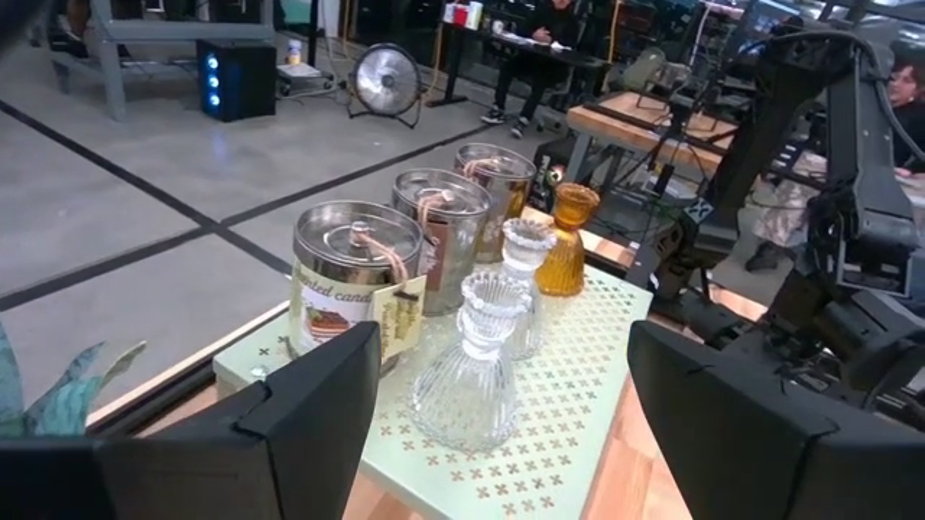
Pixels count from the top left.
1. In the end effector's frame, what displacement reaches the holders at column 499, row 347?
Right by 8 mm / down by 75 mm / forward by 130 mm
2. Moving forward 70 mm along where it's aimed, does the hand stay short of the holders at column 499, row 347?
Yes
